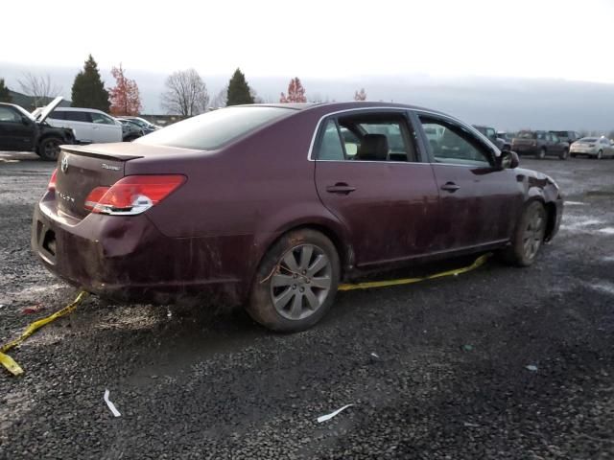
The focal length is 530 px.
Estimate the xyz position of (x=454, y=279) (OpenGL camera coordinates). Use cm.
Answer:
(139, -47, -503)

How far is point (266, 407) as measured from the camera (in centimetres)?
265

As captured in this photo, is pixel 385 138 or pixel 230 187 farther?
pixel 385 138

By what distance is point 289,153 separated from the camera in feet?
11.4

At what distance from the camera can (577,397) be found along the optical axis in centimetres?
285

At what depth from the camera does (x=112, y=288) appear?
293 cm

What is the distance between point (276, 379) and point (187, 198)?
112cm

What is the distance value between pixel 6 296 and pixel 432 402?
10.6 ft

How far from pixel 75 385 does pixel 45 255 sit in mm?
997

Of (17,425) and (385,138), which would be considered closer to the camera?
(17,425)

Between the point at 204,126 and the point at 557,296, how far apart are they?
10.8 ft

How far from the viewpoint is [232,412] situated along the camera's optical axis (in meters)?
2.59

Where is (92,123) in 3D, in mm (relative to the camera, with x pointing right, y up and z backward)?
(-7895, 3939, -19656)

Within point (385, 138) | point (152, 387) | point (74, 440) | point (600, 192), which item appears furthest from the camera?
point (600, 192)

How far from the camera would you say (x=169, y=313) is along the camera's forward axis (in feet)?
12.6

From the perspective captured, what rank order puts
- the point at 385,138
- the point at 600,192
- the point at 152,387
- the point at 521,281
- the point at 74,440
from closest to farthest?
the point at 74,440 < the point at 152,387 < the point at 385,138 < the point at 521,281 < the point at 600,192

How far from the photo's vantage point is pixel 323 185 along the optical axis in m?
3.58

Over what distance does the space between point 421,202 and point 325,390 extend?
6.25 ft

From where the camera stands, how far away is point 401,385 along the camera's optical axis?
2.92m

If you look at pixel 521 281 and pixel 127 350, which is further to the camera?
pixel 521 281

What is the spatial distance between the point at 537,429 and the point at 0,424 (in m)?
2.47

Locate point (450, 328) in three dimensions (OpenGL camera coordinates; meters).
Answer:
(1.02, -0.70, -3.79)

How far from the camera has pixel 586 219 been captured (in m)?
8.94
